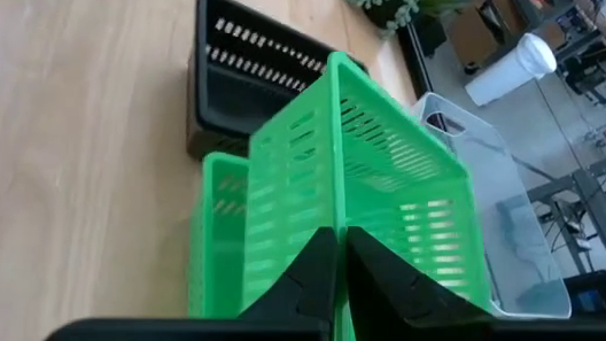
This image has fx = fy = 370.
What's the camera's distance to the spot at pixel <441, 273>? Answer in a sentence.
The spot at pixel <441, 273> sits 0.223 meters from the camera.
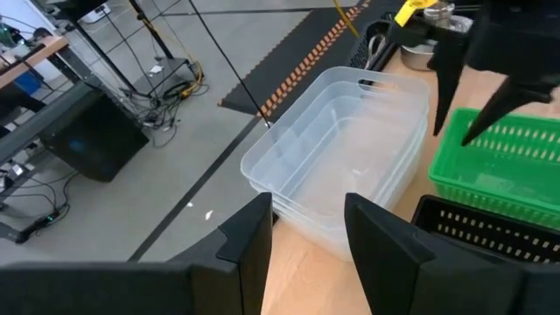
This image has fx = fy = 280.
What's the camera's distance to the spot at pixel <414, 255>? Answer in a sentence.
The spot at pixel <414, 255> sits 0.061 meters from the camera.
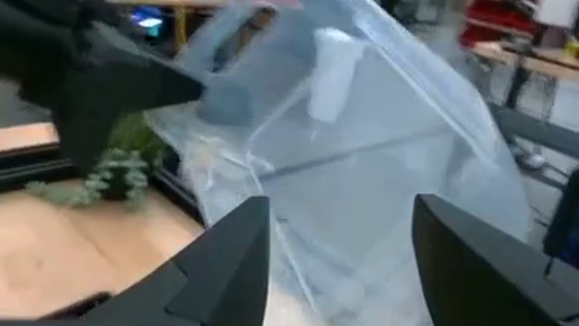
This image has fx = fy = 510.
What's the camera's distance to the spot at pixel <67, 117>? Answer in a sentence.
The spot at pixel <67, 117> sits 0.225 meters from the camera.
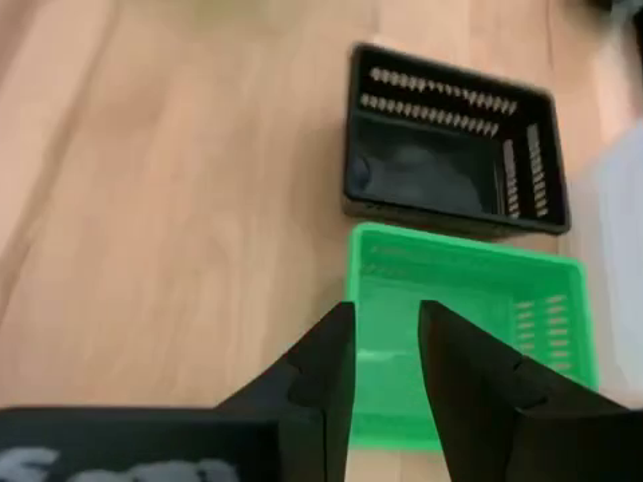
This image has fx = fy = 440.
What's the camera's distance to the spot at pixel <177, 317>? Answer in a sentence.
The spot at pixel <177, 317> sits 0.257 meters from the camera.
